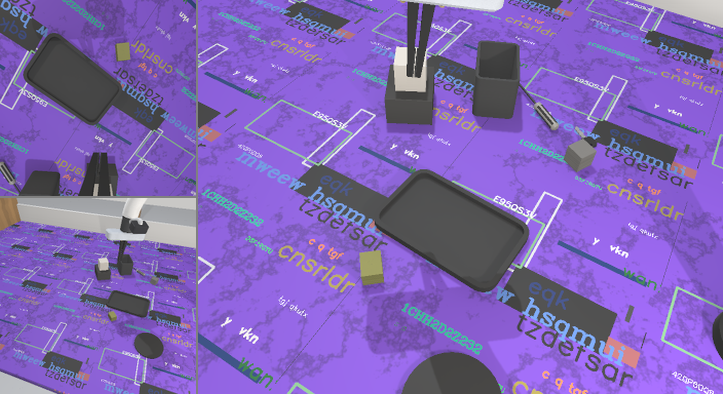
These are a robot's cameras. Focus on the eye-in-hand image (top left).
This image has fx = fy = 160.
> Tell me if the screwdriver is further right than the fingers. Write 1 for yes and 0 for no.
0
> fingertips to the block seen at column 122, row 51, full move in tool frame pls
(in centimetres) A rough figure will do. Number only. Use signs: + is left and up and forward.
(-3, 12, 18)
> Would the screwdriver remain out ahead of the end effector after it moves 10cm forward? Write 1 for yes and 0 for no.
1
